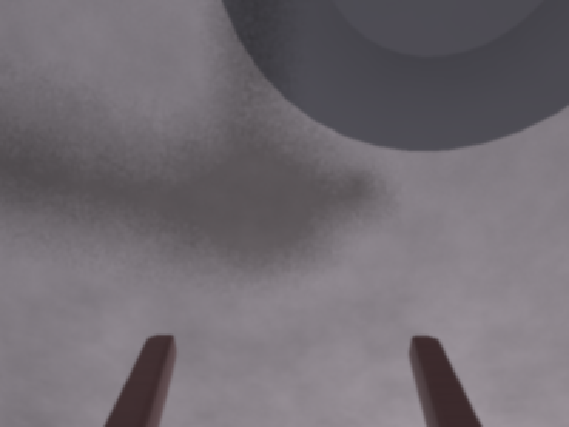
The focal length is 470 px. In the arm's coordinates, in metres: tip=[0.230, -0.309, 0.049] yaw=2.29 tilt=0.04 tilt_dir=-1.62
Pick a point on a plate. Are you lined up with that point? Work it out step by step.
Plate: at (441, 8)
Going straight down, the gripper lands at: (298, 170)
Error right in the picture ≈ 0.055 m
Error up in the picture ≈ 0.072 m
Picture right, in the arm's axes = (cos(yaw), sin(yaw)) = (cos(2.29), sin(2.29)) = (-0.659, 0.752)
Picture up, in the arm's axes = (-sin(yaw), cos(yaw)) = (-0.752, -0.659)
Move = error right × picture right + error up × picture up = 0.055 × (-0.659, 0.752) + 0.072 × (-0.752, -0.659) = (-0.090, -0.006) m
New position = tip + move = (0.230, -0.309) + (-0.090, -0.006) = (0.140, -0.315) m
Distance to move = √((-0.090)² + (-0.006)²) = 0.090 m
Lined up (within 0.02 m)? 0.090 ≥ 0.02, so no
